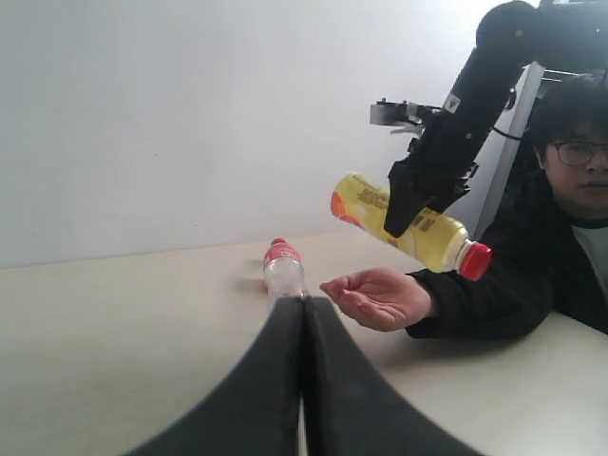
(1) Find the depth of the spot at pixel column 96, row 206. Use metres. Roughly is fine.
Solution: approx. 0.72 m
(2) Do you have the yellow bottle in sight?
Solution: yes
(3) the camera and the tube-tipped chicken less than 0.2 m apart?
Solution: not in the image
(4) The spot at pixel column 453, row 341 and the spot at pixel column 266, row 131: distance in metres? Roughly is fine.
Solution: approx. 0.48 m
